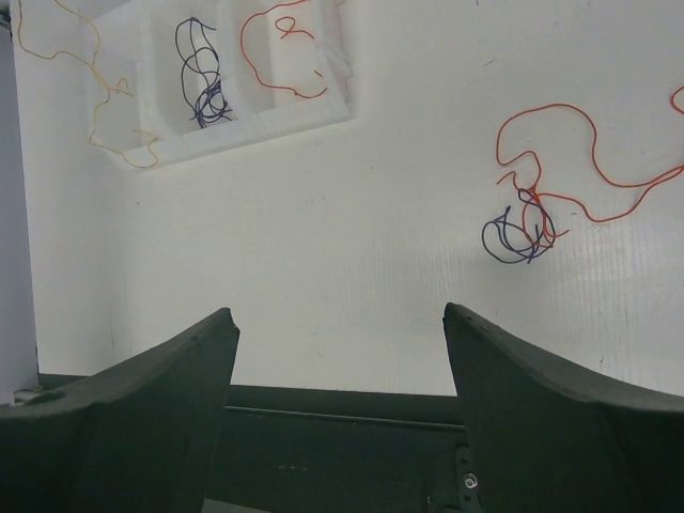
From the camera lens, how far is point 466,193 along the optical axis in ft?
1.424

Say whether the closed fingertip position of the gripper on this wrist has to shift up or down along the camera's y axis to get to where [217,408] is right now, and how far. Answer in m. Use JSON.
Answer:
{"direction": "down", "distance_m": 0.027}

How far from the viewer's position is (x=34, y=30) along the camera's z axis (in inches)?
28.85

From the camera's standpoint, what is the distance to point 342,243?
1.624 feet

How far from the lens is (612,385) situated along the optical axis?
7.7 centimetres

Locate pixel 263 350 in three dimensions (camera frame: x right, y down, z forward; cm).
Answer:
(-10.5, 11.5, 54.7)

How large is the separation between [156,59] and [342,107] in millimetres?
250

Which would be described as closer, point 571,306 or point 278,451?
point 571,306

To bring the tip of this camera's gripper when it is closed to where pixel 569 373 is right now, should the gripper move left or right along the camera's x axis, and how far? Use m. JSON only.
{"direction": "right", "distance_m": 0.047}

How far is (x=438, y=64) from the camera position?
0.442 meters

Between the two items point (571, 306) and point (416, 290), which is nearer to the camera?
point (571, 306)

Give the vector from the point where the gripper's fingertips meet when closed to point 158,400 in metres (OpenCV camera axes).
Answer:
(-0.037, 0.011, -0.064)

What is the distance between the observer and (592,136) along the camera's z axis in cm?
38.5

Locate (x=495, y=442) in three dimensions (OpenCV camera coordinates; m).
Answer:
(0.037, 0.044, 0.101)

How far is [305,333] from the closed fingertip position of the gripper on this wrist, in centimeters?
38.0

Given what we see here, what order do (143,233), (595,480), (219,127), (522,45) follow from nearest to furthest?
1. (595,480)
2. (522,45)
3. (219,127)
4. (143,233)

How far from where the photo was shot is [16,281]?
0.802 m

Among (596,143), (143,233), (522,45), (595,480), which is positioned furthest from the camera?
(143,233)

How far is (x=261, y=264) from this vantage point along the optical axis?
544 mm

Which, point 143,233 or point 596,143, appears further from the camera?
point 143,233

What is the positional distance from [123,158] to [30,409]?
2.049ft

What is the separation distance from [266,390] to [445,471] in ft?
0.790

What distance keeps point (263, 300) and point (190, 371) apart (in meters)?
0.446

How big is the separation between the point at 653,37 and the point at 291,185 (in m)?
0.387

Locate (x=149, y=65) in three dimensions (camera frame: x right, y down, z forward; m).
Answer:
(-0.240, -0.243, 0.510)

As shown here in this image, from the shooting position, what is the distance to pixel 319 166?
505 millimetres
